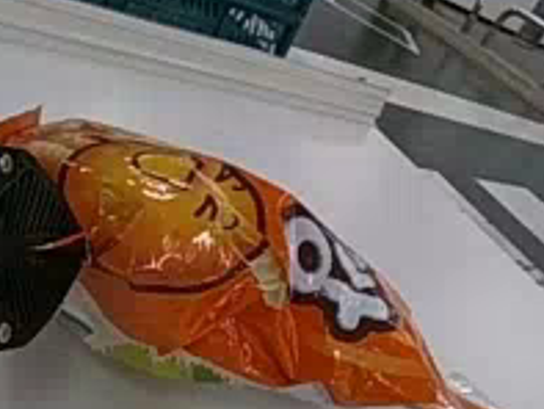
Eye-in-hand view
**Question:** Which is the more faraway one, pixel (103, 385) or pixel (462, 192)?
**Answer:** pixel (462, 192)

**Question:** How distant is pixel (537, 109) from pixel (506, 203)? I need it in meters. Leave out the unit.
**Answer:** 3.70

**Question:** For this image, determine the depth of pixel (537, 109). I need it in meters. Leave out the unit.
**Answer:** 6.50

